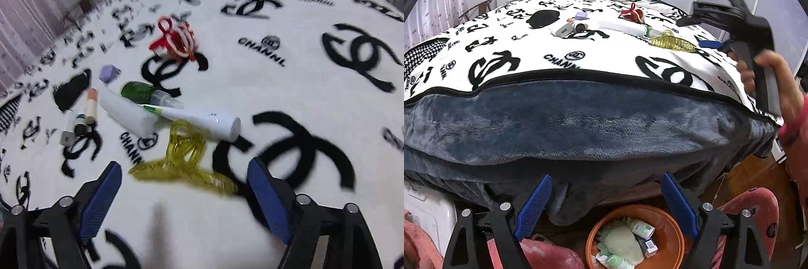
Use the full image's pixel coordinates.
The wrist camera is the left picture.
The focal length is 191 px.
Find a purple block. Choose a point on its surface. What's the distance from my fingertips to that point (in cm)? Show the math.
Where the fingertips would meet: at (186, 165), depth ≈ 12.9 cm
Purple block: at (109, 73), depth ≈ 32.8 cm
Ahead = object depth - fingertip depth = 32.8 - 12.9 = 19.9 cm
Right of the fingertips ≈ -14.0 cm
Down from the fingertips ≈ -11.0 cm
Total distance = √(ahead² + right² + down²) = √(19.9² + (-14.0)² + (-11.0)²) = 26.7 cm
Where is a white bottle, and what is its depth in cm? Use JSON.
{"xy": [207, 123], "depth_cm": 16.4}
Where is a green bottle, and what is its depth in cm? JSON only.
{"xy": [146, 91], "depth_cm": 23.6}
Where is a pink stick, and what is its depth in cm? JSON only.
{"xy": [91, 104], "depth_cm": 30.1}
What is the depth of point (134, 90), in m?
0.241
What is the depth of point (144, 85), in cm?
24.7
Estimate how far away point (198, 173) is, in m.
0.155
